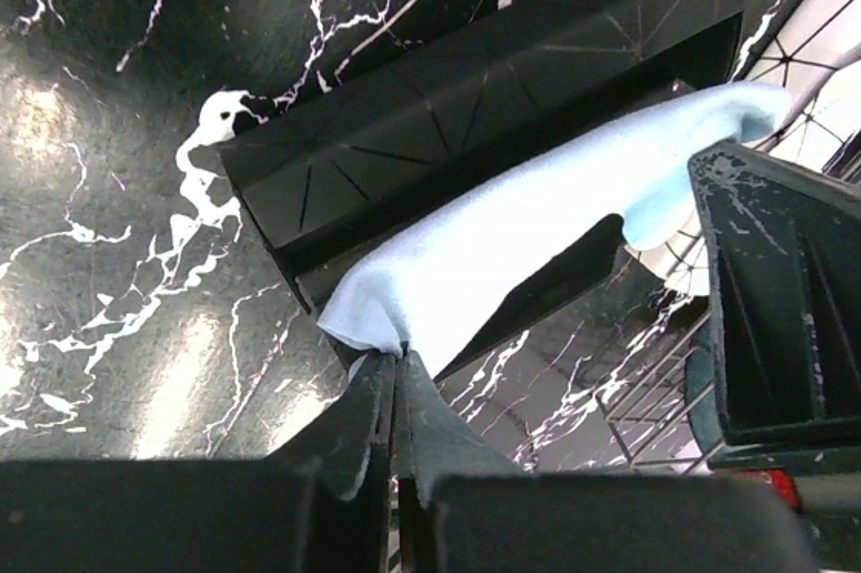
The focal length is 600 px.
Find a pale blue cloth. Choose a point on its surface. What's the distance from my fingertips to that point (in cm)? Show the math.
Where the fingertips would meet: pixel (392, 360), depth ~ 14.9 cm
Pale blue cloth: pixel (431, 284), depth ~ 14.0 cm
Forward = object depth - fingertip depth = 14.0 - 14.9 = -0.9 cm
Right of the fingertips ~ 0.9 cm
Down from the fingertips ~ -1.9 cm
Distance = sqrt(forward**2 + right**2 + down**2) = sqrt((-0.9)**2 + 0.9**2 + (-1.9)**2) = 2.3 cm
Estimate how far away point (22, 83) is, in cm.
13.7
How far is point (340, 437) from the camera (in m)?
0.089
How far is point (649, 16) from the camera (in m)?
0.170
